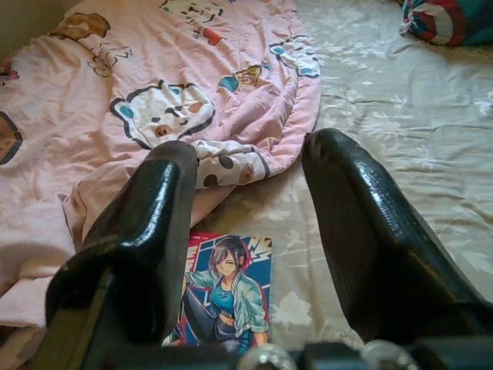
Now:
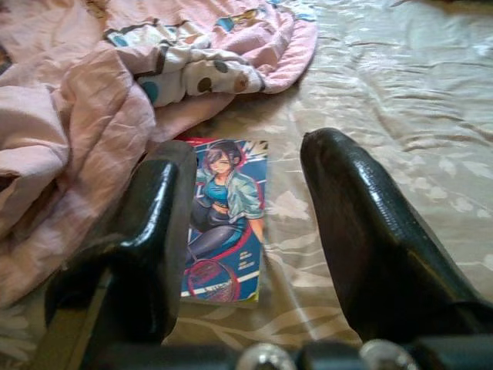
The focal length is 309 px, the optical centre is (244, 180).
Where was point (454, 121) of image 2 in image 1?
[455, 200]
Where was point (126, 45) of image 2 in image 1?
[132, 115]
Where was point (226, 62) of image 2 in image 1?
[231, 156]
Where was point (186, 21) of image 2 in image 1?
[191, 85]
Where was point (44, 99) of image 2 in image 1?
[57, 218]
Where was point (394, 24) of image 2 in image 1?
[397, 75]
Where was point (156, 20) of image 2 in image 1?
[161, 82]
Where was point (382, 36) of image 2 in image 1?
[385, 92]
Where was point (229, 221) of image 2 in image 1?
[235, 335]
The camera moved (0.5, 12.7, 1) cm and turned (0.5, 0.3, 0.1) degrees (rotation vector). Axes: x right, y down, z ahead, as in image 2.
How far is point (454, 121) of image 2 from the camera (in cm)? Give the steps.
In image 1: (455, 200)
Lens distortion: small
Without the rotation = (455, 200) rotated by (-0.5, -0.3, -0.1) degrees = (453, 202)
Disparity in y = 202 - 121 = 81 px
Pixels from centre = 202 - 180 = 22 px
Depth = (focal length * move down - pixels from centre * move ahead) / disparity = (309 * 12.7 - 22 * 1) / 81 = (3924.3 - 22) / 81 = 3902.3 / 81 = 48.2 cm
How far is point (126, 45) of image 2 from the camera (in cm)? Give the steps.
In image 1: (132, 115)
Lens distortion: small
Without the rotation = (132, 115) rotated by (-0.5, -0.3, -0.1) degrees = (130, 118)
Disparity in y = 118 - 45 = 73 px
Pixels from centre = 118 - 180 = -62 px
Depth = (focal length * move down - pixels from centre * move ahead) / disparity = (309 * 12.7 - (-62) * 1) / 73 = (3924.3 - (-62)) / 73 = 3986.3 / 73 = 54.6 cm
